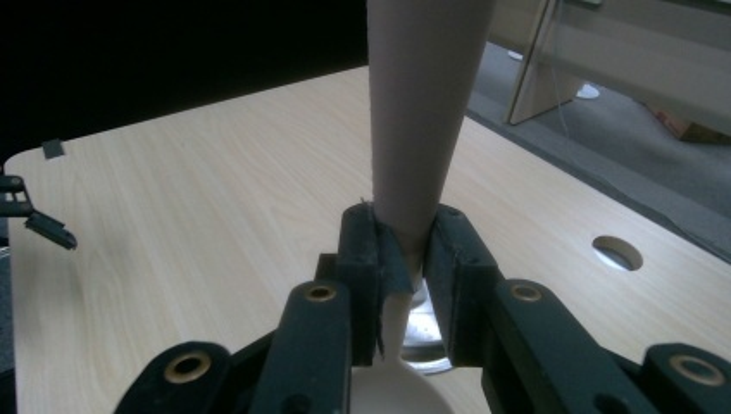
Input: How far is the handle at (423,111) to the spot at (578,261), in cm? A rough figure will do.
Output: 39 cm
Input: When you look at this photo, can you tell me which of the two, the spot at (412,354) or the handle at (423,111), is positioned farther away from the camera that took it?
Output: the spot at (412,354)
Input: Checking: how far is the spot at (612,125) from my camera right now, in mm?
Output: 2027 mm
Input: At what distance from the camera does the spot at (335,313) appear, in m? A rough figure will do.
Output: 0.06 m
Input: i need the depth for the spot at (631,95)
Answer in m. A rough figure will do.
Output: 1.51 m
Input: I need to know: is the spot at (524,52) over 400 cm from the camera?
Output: no
